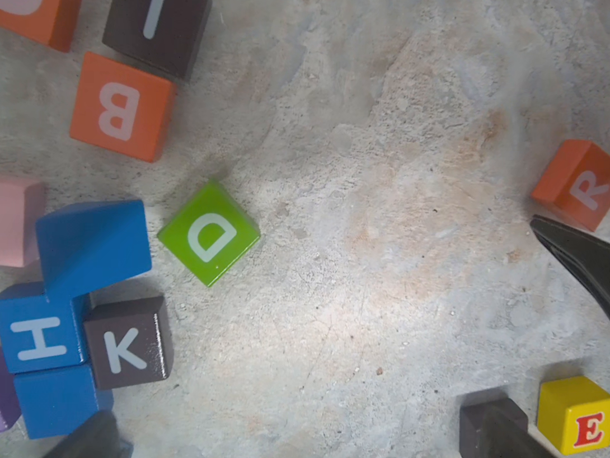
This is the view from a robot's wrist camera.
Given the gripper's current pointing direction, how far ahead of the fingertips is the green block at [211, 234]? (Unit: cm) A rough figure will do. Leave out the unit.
6
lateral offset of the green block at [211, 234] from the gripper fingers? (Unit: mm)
left by 36
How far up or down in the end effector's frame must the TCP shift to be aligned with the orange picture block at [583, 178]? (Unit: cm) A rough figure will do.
up by 2
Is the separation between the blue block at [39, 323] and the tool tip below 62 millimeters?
no
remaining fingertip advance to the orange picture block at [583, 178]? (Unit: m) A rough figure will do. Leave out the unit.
0.10
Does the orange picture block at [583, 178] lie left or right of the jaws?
right
